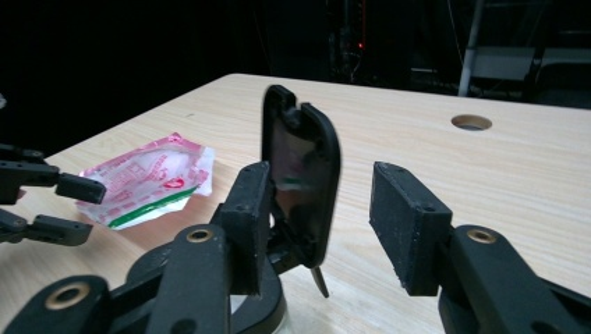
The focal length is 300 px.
Pixel (509, 189) — depth? Report lengths in millimeters.
Answer: 296 millimetres.
Pixel (365, 110) — depth? Report lengths in millimeters.
Answer: 482 millimetres.
Pixel (406, 163) — depth? Report lengths in millimeters.
Answer: 352 millimetres.
